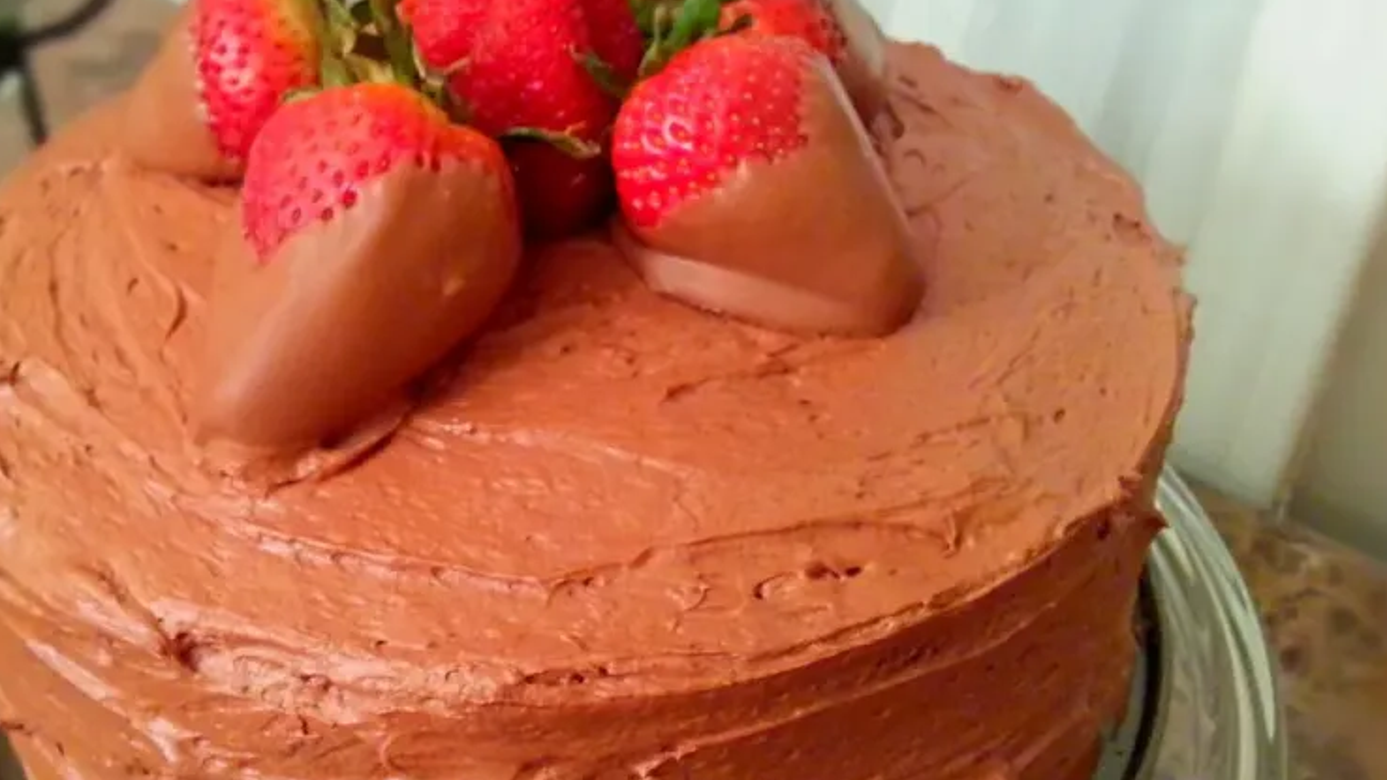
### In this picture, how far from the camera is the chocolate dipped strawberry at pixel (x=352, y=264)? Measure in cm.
Roughly 44.5 centimetres.

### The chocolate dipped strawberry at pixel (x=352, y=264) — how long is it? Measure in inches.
Roughly 2.4 inches.

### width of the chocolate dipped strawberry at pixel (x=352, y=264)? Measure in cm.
Roughly 4.2 centimetres.

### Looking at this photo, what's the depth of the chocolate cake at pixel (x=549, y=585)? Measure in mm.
Roughly 438 millimetres.

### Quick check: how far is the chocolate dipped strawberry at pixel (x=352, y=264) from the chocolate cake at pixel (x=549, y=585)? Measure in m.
Roughly 0.060 metres.

